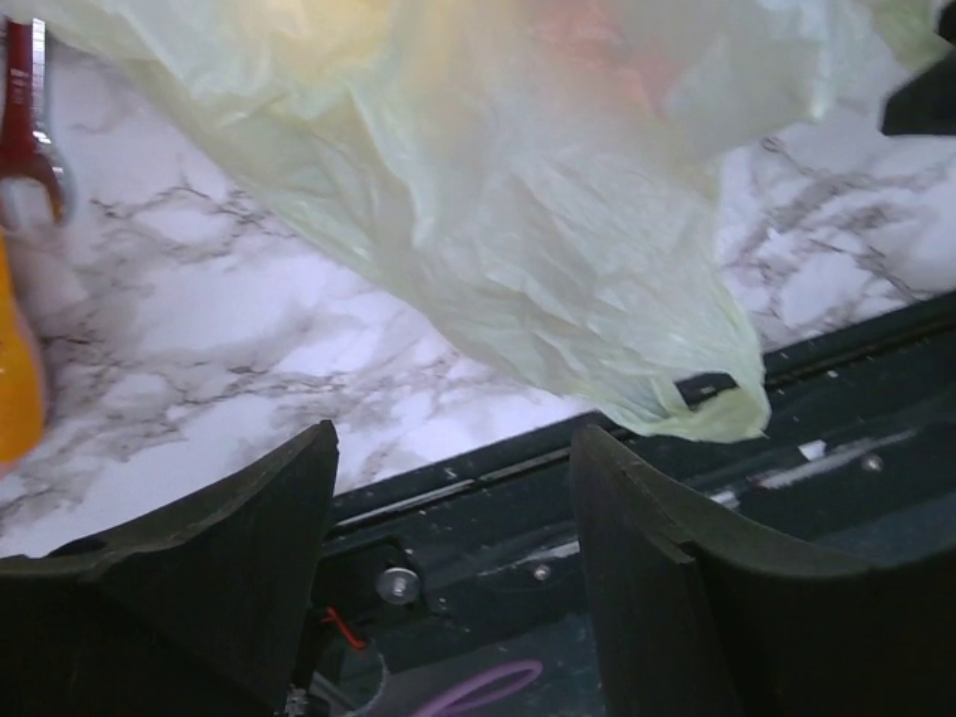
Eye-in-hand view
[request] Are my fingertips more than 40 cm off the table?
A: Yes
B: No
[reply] B: No
